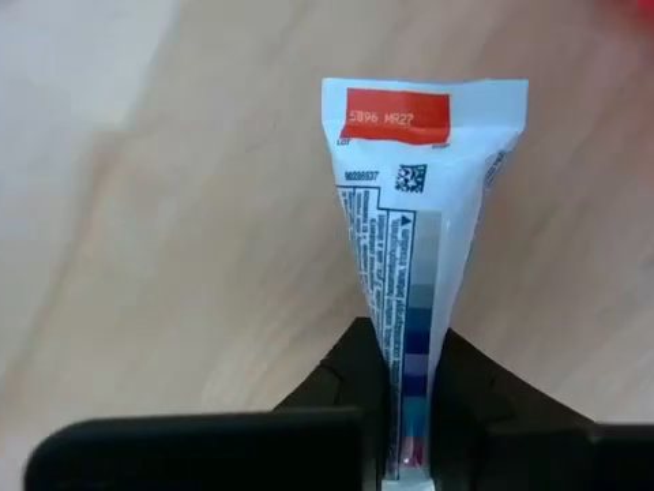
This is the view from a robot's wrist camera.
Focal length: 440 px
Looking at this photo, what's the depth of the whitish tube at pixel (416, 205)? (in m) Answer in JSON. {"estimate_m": 0.08}
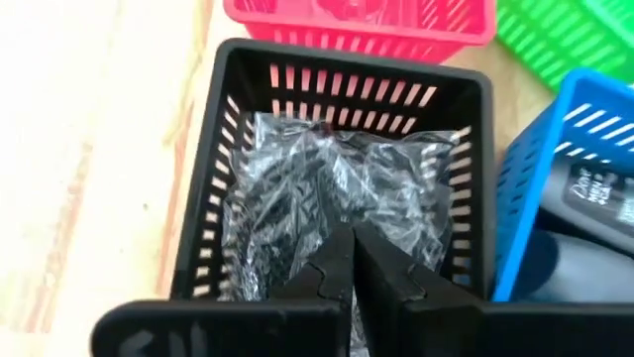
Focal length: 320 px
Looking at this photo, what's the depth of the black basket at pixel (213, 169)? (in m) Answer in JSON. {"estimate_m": 0.12}
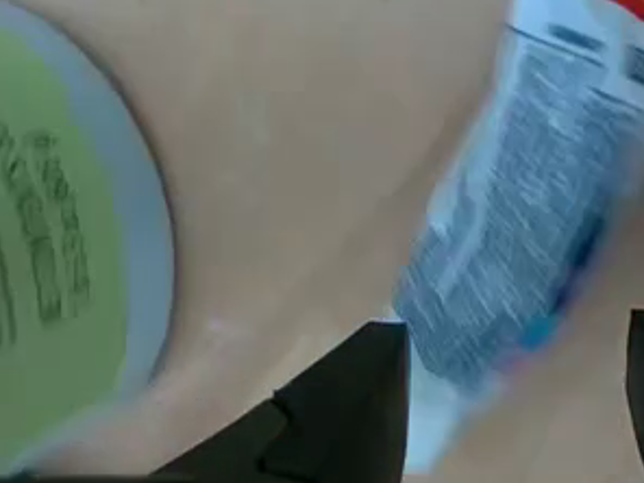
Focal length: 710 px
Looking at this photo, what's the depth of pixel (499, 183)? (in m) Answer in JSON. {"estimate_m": 0.10}
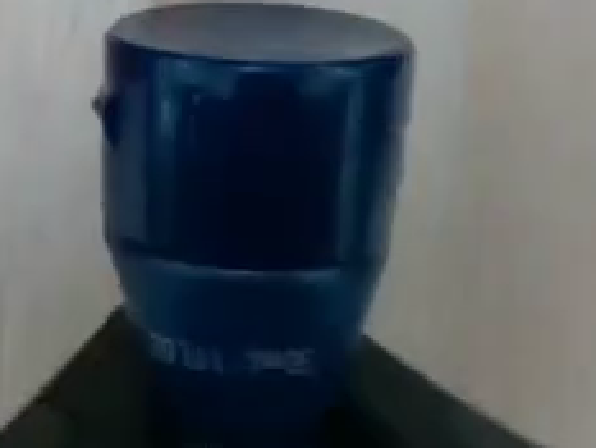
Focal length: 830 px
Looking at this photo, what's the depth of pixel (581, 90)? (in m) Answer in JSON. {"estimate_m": 0.13}
